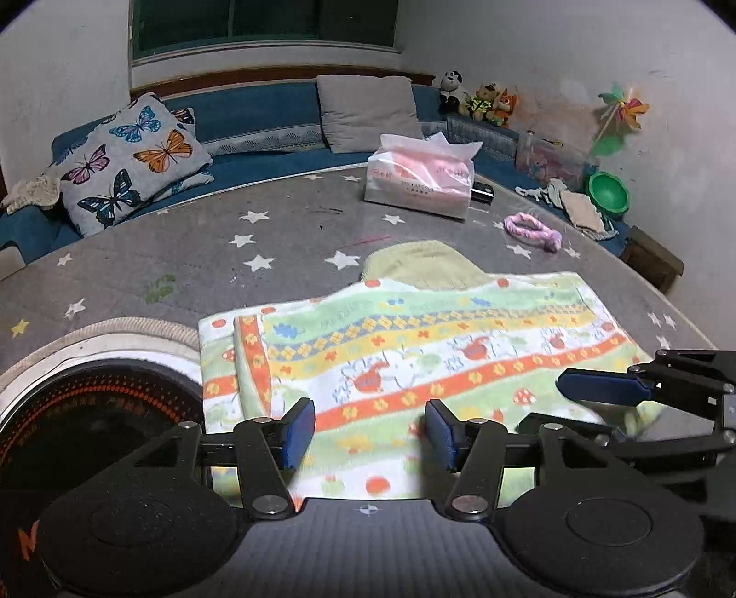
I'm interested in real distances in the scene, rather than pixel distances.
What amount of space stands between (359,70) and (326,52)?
28.9cm

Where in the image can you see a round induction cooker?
(92, 405)

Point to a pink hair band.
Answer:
(534, 230)

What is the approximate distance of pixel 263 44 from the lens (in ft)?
5.347

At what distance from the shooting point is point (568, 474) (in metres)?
0.062

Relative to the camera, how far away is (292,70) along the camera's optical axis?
5.549ft

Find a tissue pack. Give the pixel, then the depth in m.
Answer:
(419, 182), 0.358 m

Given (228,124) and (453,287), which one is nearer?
(453,287)

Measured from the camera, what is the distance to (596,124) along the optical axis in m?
1.309

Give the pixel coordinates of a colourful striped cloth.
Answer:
(414,350)

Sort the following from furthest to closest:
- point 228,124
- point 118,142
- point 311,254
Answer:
point 228,124
point 118,142
point 311,254

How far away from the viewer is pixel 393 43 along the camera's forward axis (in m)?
2.206

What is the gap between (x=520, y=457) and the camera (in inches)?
3.59

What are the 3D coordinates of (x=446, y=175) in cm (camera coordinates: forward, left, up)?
(35.5, -8.5, 16.6)

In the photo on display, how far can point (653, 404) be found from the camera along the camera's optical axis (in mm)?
182

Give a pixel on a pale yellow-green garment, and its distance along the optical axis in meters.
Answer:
(423, 265), 0.273 meters

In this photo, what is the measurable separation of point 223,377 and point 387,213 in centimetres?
26.2

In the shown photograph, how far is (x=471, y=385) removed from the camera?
180mm

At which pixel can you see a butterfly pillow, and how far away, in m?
(134, 161), 0.954 m

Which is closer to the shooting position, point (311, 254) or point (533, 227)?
point (311, 254)

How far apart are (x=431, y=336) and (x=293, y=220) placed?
216 mm

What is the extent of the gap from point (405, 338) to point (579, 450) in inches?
5.21

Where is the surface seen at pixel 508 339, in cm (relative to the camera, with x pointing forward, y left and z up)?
(20.5, -8.7, -1.1)
